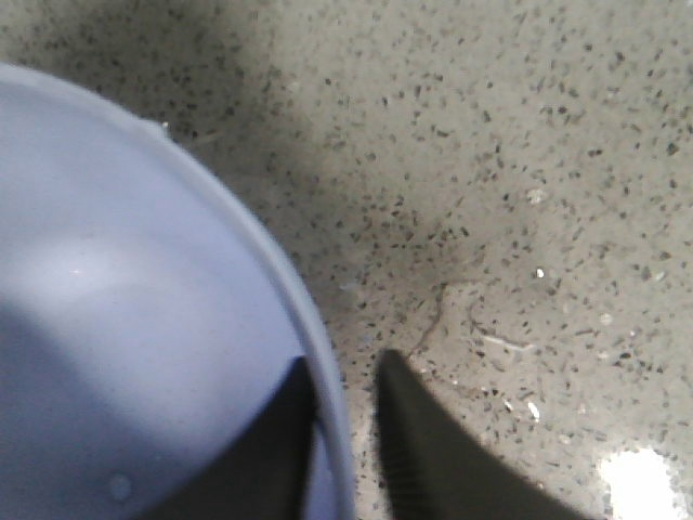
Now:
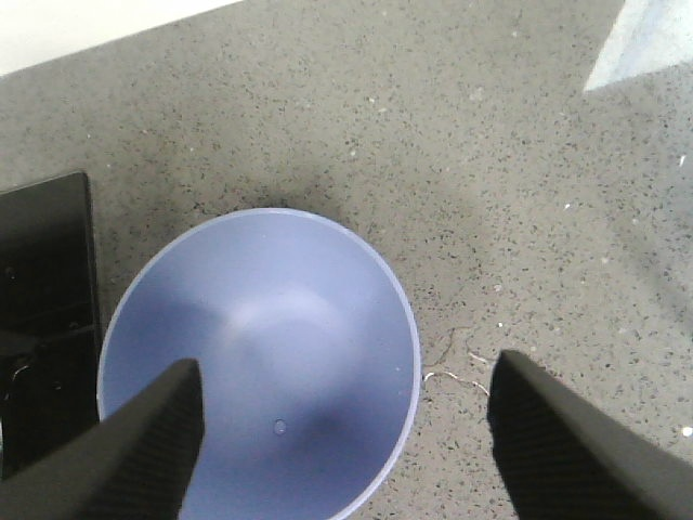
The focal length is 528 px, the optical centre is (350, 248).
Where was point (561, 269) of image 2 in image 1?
[672, 147]
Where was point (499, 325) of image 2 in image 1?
[538, 274]
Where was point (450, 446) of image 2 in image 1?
hidden
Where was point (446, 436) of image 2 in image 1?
hidden
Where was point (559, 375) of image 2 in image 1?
[656, 370]
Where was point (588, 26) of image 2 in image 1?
out of view
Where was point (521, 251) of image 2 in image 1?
[588, 113]
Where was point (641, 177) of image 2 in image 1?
out of view
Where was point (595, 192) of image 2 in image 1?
out of view
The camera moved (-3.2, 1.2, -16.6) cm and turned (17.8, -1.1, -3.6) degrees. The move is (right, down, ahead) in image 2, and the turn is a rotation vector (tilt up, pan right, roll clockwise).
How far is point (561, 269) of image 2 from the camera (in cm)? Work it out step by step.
In image 1: (672, 147)
Lens distortion: small
Without the rotation = (672, 147) rotated by (-17.8, 1.1, 3.6) degrees = (685, 333)
Shift in x = 685 - 561 = 124 px
Pixels from centre = 685 - 350 = 335 px
Depth = (focal length * move right - pixels from centre * move ahead) / shift = (528 * (-3.2) - 335 * (-16.6)) / 124 = (-1689.6 - (-5561)) / 124 = 3871.4 / 124 = 31.2 cm
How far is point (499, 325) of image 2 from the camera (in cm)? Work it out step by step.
In image 1: (538, 274)
Lens distortion: small
Without the rotation = (538, 274) rotated by (-17.8, 1.1, 3.6) degrees = (556, 461)
Shift in y = 461 - 325 = 136 px
Pixels from centre = 461 - 248 = 213 px
Depth = (focal length * move down - pixels from centre * move ahead) / shift = (528 * 1.2 - 213 * (-16.6)) / 136 = (633.6 - (-3535.8)) / 136 = 4169.4 / 136 = 30.7 cm
